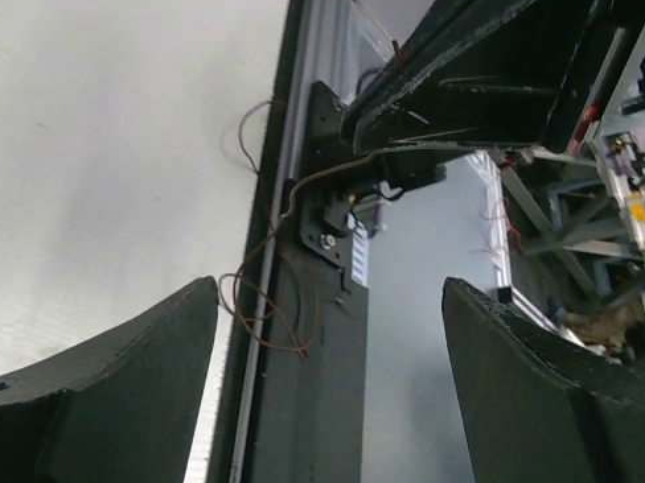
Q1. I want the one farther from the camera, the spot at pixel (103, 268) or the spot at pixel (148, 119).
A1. The spot at pixel (148, 119)

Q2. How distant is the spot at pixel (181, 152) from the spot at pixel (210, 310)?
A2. Roughly 263 mm

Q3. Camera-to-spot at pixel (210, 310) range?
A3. Roughly 146 mm

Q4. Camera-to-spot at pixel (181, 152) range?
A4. Roughly 383 mm

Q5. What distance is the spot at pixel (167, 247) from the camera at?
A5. Roughly 354 mm

